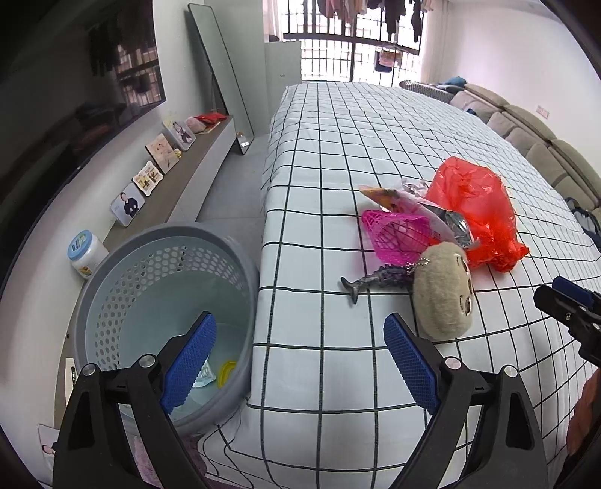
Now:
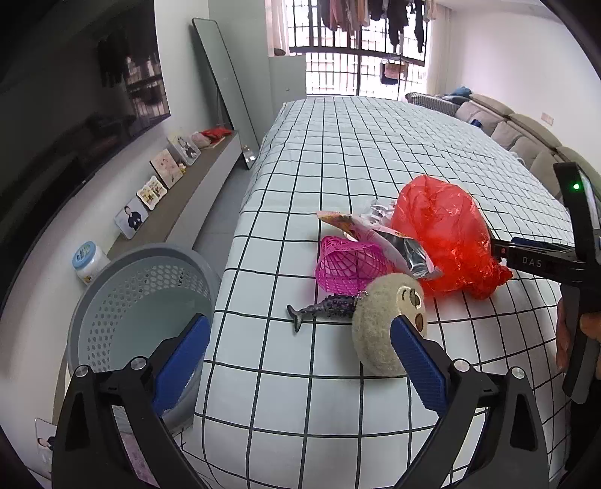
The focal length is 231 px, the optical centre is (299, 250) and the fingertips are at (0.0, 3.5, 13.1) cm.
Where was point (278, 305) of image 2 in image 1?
[330, 278]
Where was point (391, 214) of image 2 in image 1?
[423, 191]
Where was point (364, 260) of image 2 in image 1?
[405, 233]
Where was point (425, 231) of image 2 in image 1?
[462, 206]
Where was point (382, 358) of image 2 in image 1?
[449, 319]
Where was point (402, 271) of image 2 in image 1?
[450, 240]
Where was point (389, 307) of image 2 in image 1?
[452, 271]
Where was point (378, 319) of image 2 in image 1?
[444, 282]
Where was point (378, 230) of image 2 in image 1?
[424, 203]
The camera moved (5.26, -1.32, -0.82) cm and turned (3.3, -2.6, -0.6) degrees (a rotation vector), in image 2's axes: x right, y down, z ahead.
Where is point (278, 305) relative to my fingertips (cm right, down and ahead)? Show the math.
Match in image 1: (330, 278)
Lens distortion: small
Corrected for the turn = (330, 278) rotated by (-3.3, 2.6, 0.6) degrees = (341, 292)
Parallax in x = 341 - 278 = 63 px
Pixels from centre = 341 - 299 = 42 px
Depth = (focal length * move right - pixels from centre * move ahead) / parallax = (231 * 5.26 - 42 * (-0.82)) / 63 = (1215.06 - (-34.44)) / 63 = 1249.5 / 63 = 19.8 cm
Right of the camera = (x - centre x) * depth / focal length = (278 - 299) * 19.8 / 231 = -1.8 cm
Down from the camera = (y - centre y) * depth / focal length = (305 - 250) * 19.8 / 231 = 4.7 cm
Offset = (right, down, depth) - fingertips = (-1.8, 4.7, 19.8) - (0.0, 3.5, 13.1) = (-1.8, 1.2, 6.7) cm
If I closed now, would that point be between the fingertips? no
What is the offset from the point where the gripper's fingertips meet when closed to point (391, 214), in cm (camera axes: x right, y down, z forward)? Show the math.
Match in image 1: (423, 191)
Lens distortion: too large to triangulate
Depth: about 24.0 cm
Right of the camera: about 10.2 cm
Down from the camera: about -4.1 cm
Offset = (right, down, depth) - fingertips = (10.2, -4.1, 24.0) - (0.0, 3.5, 13.1) = (10.2, -7.6, 10.9) cm
If I closed now, would that point be between the fingertips? no
